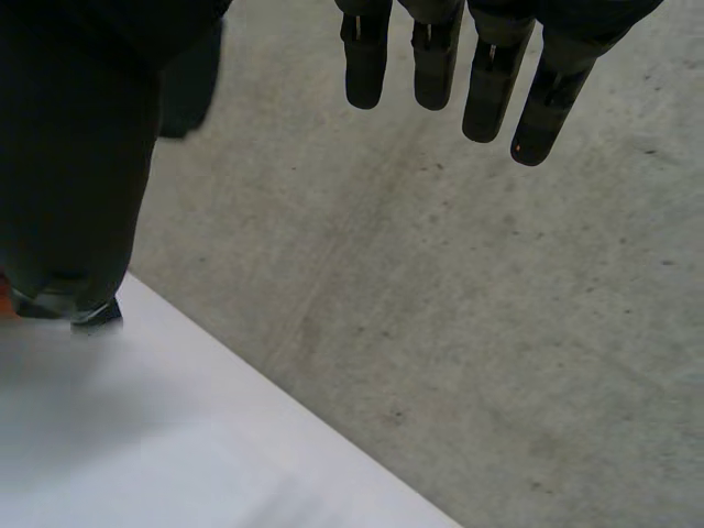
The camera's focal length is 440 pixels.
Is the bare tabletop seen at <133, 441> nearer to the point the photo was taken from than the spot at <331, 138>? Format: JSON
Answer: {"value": true}
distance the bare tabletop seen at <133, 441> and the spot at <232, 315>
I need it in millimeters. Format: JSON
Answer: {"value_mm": 337}
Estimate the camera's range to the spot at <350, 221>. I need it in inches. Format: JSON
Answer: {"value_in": 26.9}
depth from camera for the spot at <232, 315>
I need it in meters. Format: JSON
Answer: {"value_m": 0.737}
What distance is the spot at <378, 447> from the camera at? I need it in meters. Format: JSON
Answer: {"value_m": 0.643}
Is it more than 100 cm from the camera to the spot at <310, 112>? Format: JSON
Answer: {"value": false}
